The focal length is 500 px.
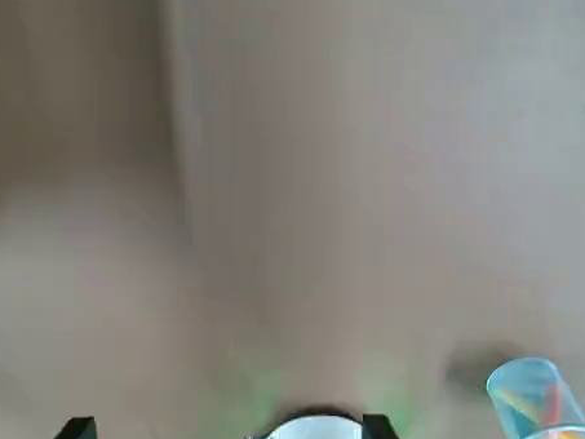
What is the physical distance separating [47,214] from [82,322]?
14.0 cm

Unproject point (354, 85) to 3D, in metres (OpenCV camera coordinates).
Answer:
(0.049, -0.107, 0.412)

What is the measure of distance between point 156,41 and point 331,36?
0.13 m

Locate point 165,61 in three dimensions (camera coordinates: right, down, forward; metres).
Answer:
(-0.100, -0.124, 0.395)

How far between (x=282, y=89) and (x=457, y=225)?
0.21 meters

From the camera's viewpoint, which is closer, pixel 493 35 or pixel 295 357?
pixel 493 35

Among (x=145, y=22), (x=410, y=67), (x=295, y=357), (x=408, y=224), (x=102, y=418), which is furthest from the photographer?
(x=102, y=418)

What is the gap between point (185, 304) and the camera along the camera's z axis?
20.76 inches

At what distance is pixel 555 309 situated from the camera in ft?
1.80

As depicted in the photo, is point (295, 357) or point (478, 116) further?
point (295, 357)

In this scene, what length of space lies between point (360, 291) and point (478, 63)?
24.2 centimetres

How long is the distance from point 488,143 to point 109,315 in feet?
1.37

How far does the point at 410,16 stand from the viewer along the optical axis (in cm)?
38.5

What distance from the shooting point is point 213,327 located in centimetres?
54.7

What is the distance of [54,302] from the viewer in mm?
522

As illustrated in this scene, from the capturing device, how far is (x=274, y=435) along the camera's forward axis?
62.5 centimetres

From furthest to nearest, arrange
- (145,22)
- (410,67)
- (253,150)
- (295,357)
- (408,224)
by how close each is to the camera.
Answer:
(295,357)
(408,224)
(253,150)
(410,67)
(145,22)

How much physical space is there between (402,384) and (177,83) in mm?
434

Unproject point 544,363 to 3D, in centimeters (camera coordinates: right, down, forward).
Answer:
(29.2, 16.8, 58.9)

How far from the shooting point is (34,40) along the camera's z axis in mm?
382

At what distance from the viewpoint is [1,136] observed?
1.378 ft

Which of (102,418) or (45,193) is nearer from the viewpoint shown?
(45,193)

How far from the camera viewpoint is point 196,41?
0.39m
